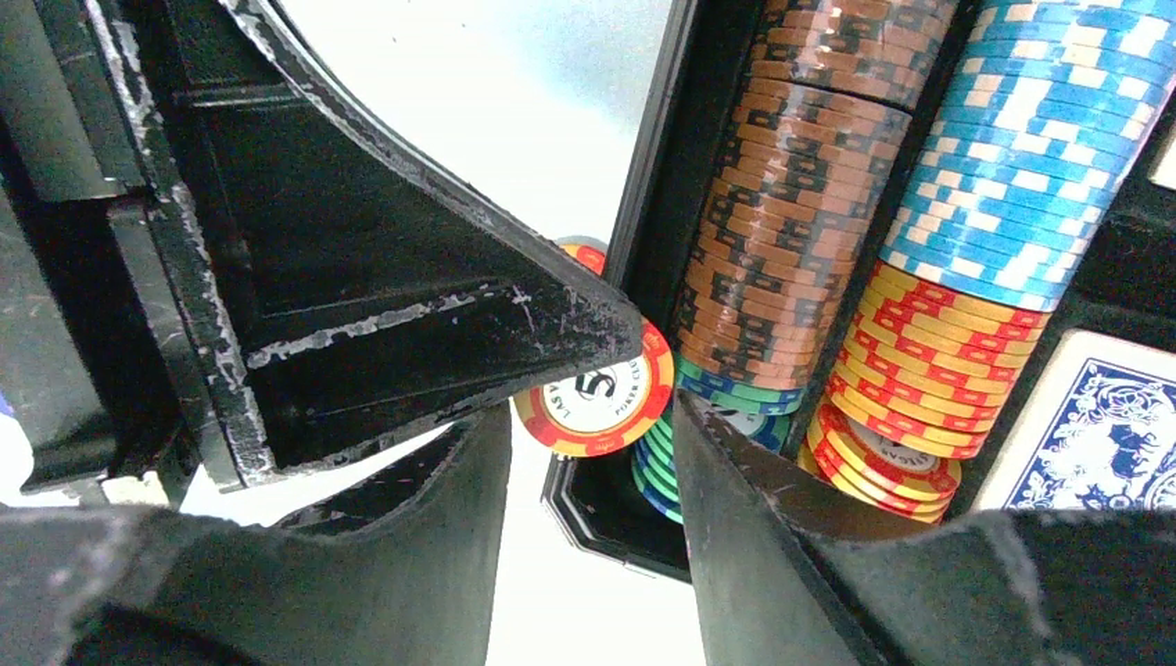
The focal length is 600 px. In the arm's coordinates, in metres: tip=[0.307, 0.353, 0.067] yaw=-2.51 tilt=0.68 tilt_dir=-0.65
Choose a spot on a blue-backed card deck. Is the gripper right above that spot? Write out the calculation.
Blue-backed card deck: pixel (1087, 454)
Going straight down, the gripper lands at: (590, 403)
Gap right in the picture: about 0.124 m
Gap up in the picture: about -0.012 m
Picture right, in the arm's axes = (cos(yaw), sin(yaw)) = (cos(-2.51), sin(-2.51)) = (-0.807, -0.590)
Picture up, in the arm's axes = (-sin(yaw), cos(yaw)) = (0.590, -0.807)
Move = gap right * picture right + gap up * picture up = 0.124 * (-0.807, -0.590) + (-0.012) * (0.590, -0.807) = (-0.107, -0.063) m
Goal = tip + move = (0.307, 0.353) + (-0.107, -0.063) = (0.200, 0.290) m
Length of the move = sqrt((-0.107)^2 + (-0.063)^2) = 0.124 m
Lined up (within 0.02 m)? 0.124 >= 0.02, so no
